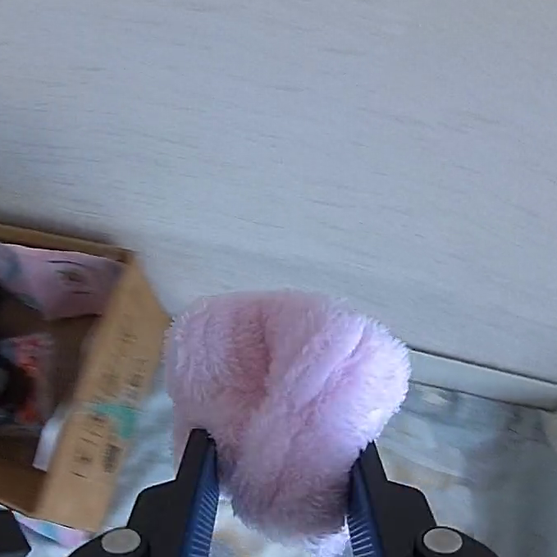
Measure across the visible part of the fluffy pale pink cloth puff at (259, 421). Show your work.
Physical span ≈ 5.1 cm
Endpoints: (225, 493), (320, 295)
Apparent span = sqrt((320 - 225)^2 + (493 - 295)^2) = 220 px
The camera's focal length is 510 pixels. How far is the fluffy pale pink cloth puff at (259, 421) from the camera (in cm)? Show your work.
Depth = focal length * physical span / apparent span = 510 * 5.1 / 220 = 11.8 cm
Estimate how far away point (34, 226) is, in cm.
33.5
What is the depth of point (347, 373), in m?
0.11
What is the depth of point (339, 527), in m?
0.11
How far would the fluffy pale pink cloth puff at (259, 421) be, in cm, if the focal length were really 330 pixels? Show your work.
Depth = focal length * physical span / apparent span = 330 * 5.1 / 220 = 7.6 cm
